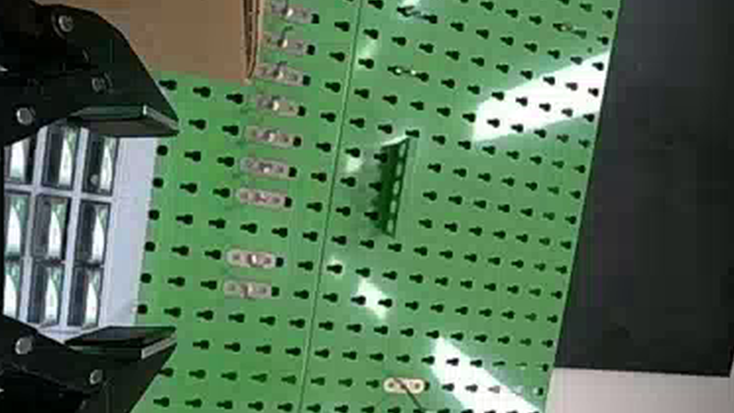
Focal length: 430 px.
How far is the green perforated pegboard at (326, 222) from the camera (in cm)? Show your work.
Physical size: about 79.4 cm
Endpoints: (154, 204), (573, 250)
Apparent size = sqrt((573 - 154)^2 + (250 - 204)^2) = 422 px
Depth = focal length * physical size / apparent size = 430 * 79.4 / 422 = 80.9 cm
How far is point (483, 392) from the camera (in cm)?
85.0
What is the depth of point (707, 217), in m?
1.121
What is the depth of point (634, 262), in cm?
105.6
